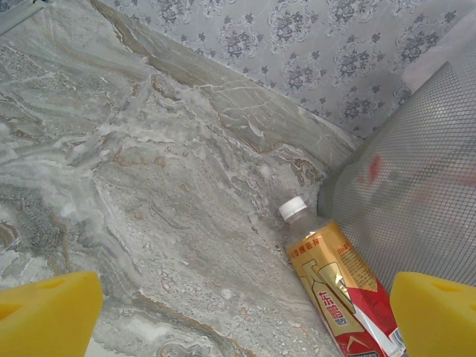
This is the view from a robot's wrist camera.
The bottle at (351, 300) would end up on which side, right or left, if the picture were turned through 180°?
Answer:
Left.
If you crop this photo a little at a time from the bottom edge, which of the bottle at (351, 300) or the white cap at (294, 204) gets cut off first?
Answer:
The bottle.
